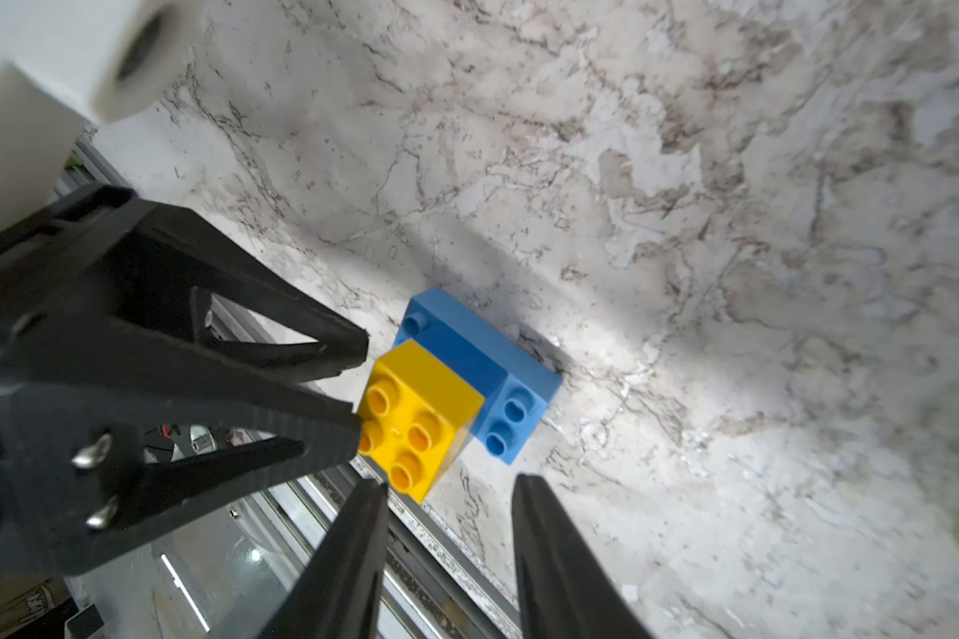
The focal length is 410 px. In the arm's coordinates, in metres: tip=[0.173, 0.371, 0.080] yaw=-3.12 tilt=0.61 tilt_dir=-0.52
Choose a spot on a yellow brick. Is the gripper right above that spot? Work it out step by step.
Yellow brick: at (418, 406)
Where the gripper would land: (522, 407)
Gap right in the image ≈ -0.020 m
Gap up in the image ≈ 0.008 m
Image right, in the arm's axes = (cos(yaw), sin(yaw)) = (cos(-3.12), sin(-3.12)) = (-1.000, -0.022)
Image up, in the arm's axes = (-sin(yaw), cos(yaw)) = (0.022, -1.000)
Move = gap right × image right + gap up × image up = -0.020 × (-1.000, -0.022) + 0.008 × (0.022, -1.000) = (0.020, -0.008) m
New position = tip + move = (0.173, 0.371) + (0.020, -0.008) = (0.193, 0.363) m
Distance to move = √(0.020² + (-0.008)²) = 0.022 m
Lined up (within 0.02 m)? 0.022 ≥ 0.02, so no
